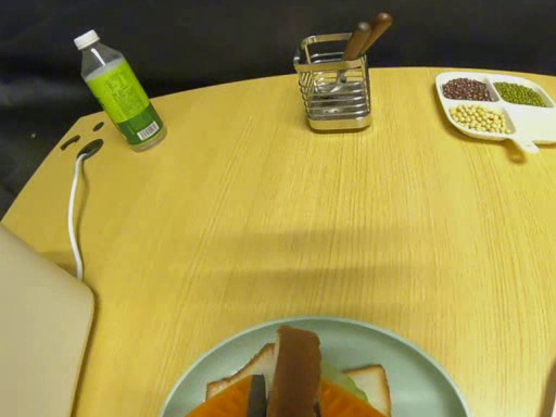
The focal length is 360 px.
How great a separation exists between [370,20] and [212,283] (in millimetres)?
504

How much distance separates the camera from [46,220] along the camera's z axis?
1.455 ft

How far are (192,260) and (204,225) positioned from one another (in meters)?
0.05

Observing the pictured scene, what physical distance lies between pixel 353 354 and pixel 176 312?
154 mm

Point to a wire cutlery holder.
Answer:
[333, 96]

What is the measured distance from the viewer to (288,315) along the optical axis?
0.26m

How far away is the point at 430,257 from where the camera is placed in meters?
0.26

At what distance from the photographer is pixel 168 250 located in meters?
0.34

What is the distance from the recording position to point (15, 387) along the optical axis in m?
0.17

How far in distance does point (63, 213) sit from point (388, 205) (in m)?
0.42

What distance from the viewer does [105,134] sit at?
592mm

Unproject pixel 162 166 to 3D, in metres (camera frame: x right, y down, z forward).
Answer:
(-0.152, -0.065, 0.450)

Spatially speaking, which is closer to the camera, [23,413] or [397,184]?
[23,413]

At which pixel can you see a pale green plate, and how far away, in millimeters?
(430, 400), 179 millimeters

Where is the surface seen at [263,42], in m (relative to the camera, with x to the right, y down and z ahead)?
(-0.026, -0.324, 0.546)

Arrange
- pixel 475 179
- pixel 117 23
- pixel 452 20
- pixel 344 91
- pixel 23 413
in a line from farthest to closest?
pixel 117 23
pixel 452 20
pixel 344 91
pixel 475 179
pixel 23 413

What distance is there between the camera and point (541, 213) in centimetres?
26.2

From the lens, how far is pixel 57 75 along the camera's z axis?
615 millimetres

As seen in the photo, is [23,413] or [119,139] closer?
[23,413]

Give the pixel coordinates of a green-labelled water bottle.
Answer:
(118, 91)

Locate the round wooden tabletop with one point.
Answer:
[343, 226]
